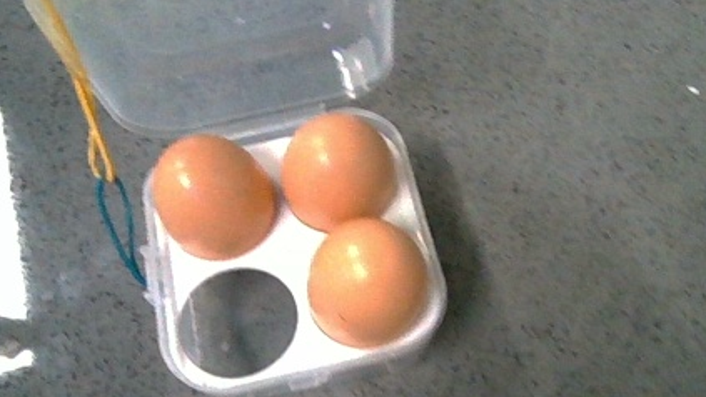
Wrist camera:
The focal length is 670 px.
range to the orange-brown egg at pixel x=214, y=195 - 222 mm
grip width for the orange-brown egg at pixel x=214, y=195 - 44 mm
